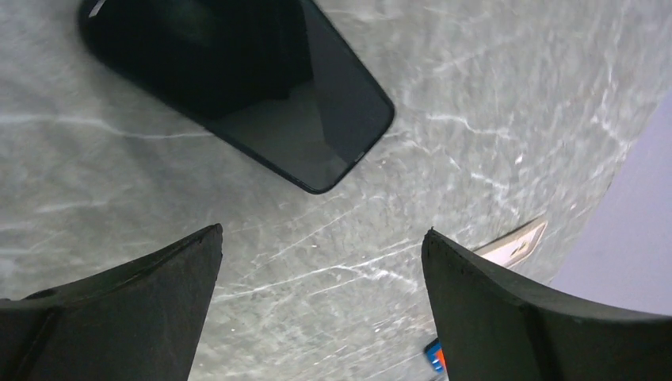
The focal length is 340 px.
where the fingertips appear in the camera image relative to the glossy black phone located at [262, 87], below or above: below
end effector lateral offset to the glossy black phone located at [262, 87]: left: 3 cm
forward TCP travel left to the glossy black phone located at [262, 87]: 6 cm
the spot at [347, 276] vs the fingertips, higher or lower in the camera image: lower
